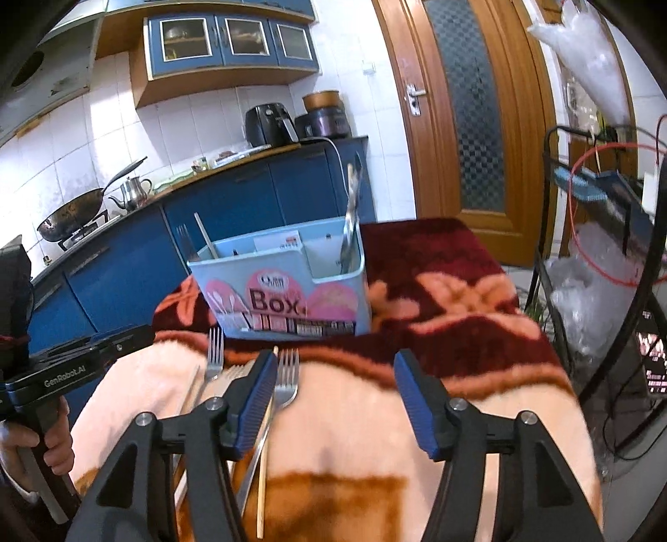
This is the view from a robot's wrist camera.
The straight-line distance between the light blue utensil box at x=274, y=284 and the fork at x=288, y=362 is 3 in.
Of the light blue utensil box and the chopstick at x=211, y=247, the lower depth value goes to the light blue utensil box.
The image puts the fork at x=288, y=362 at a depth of 9 in.
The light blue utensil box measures 5 in across.
